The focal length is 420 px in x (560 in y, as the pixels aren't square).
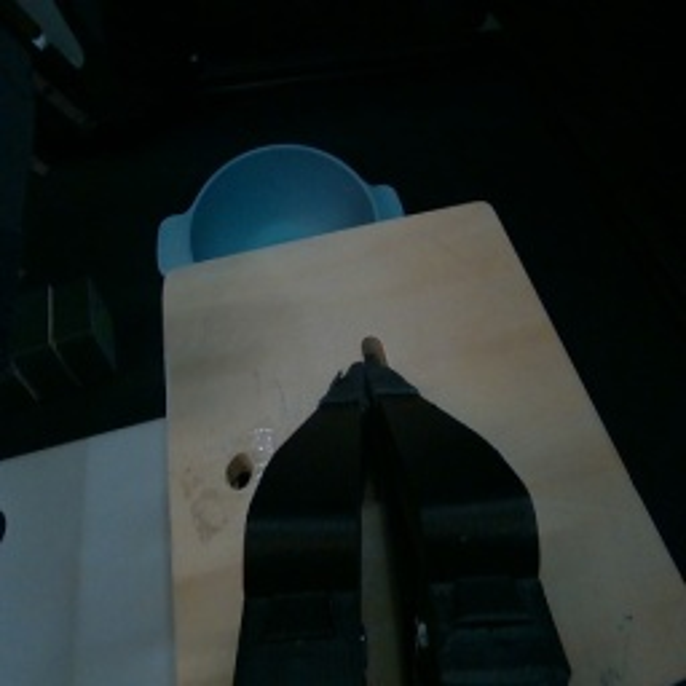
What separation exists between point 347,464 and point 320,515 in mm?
14

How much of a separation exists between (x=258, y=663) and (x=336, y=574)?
0.051 ft

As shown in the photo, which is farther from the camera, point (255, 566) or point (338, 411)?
point (338, 411)

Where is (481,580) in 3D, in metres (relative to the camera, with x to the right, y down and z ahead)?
(0.024, 0.031, 0.072)

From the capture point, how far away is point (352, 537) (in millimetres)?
71

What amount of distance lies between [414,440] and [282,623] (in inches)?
1.56

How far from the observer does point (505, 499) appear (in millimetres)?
74

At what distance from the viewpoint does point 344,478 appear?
0.082 m

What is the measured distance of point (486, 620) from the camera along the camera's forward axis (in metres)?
0.068

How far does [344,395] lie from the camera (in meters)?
0.115

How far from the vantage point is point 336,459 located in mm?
88

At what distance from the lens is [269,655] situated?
0.066 metres

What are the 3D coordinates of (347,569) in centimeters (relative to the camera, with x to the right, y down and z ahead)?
(0.1, 2.9, 7.1)

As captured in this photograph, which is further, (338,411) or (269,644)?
(338,411)

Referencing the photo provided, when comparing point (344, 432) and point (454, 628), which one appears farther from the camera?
point (344, 432)

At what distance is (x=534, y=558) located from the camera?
72 millimetres

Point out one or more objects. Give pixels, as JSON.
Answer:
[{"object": "bowl", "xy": [282, 202]}, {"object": "wooden box", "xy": [526, 419]}]
